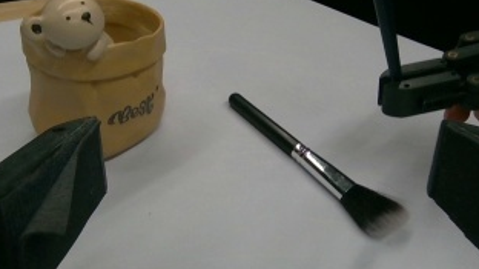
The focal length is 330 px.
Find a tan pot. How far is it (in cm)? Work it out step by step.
Location: (108, 88)
Edges: (31, 86), (161, 72)
Apparent size = √((161 − 31)² + (86 − 72)²) = 131 px
Real size ≈ 7.3 cm
Depth = focal length × real size / apparent size = 330 × 7.3 / 131 = 18.4 cm
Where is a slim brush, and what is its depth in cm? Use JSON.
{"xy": [379, 215], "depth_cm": 19.3}
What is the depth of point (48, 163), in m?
0.066
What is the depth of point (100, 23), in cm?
15.8
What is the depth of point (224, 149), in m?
0.237
